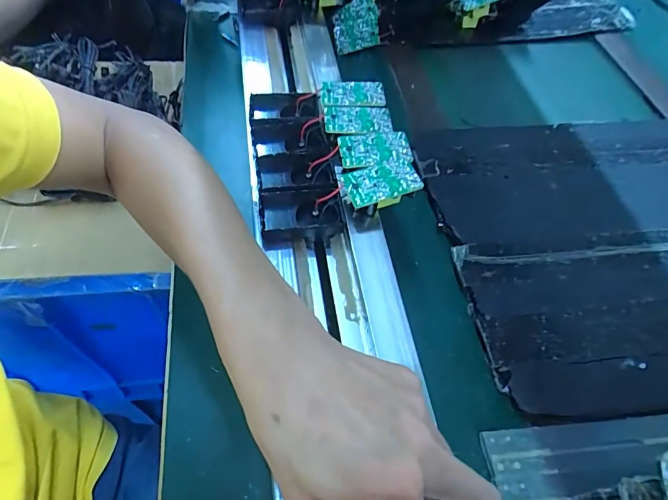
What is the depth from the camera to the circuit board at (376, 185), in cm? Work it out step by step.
Opposite edges: (342, 194), (418, 175)
Physical size across the view ~ 6.7 cm
Apparent size = sqrt((418 - 342)**2 + (194 - 175)**2) = 78 px
Focal length ~ 410 px
Depth = focal length * physical size / apparent size = 410 * 6.7 / 78 = 35.2 cm
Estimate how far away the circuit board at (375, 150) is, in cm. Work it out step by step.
Opposite edges: (339, 153), (410, 147)
Physical size across the view ~ 6.4 cm
Apparent size = sqrt((410 - 339)**2 + (153 - 147)**2) = 71 px
Depth = focal length * physical size / apparent size = 410 * 6.4 / 71 = 37.0 cm
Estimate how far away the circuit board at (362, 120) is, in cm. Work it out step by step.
Opposite edges: (323, 120), (391, 120)
Physical size across the view ~ 6.4 cm
Apparent size = 391 - 323 = 68 px
Depth = focal length * physical size / apparent size = 410 * 6.4 / 68 = 38.6 cm
